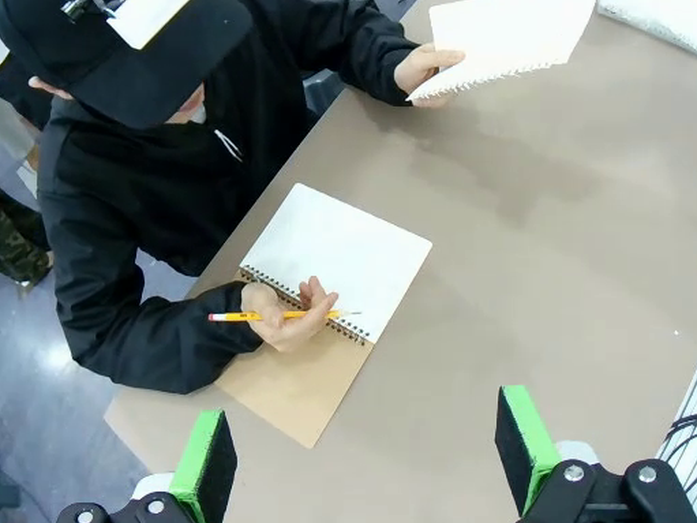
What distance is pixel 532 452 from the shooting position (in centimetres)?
10.1

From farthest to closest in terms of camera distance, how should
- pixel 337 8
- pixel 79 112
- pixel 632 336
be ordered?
pixel 337 8 → pixel 79 112 → pixel 632 336

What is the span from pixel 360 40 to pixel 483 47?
0.211 metres

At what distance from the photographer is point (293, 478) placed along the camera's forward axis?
523 millimetres

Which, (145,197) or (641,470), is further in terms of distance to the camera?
(145,197)

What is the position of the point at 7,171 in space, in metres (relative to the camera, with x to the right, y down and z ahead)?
(-1.863, -0.499, 2.221)

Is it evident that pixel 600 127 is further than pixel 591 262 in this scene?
Yes

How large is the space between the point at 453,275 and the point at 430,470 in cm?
22.2

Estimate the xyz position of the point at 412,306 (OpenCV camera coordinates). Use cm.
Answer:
(7.4, 5.2, 56.5)

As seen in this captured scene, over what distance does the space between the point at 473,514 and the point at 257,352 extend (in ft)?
1.036

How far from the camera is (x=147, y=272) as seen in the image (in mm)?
1784

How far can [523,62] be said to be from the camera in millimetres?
404

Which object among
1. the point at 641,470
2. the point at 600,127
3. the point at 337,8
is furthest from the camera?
the point at 337,8

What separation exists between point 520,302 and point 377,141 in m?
0.287

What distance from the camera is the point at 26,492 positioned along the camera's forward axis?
5.041 feet

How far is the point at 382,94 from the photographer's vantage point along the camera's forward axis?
2.028ft

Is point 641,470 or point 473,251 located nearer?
point 641,470

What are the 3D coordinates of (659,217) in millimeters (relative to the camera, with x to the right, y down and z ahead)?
(385, -53, 525)

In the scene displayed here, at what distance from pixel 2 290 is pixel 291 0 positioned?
210.5 centimetres

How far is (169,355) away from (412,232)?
329 mm

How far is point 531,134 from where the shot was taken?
605 mm

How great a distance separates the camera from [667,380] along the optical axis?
1.510 ft

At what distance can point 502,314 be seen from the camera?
21.12 inches
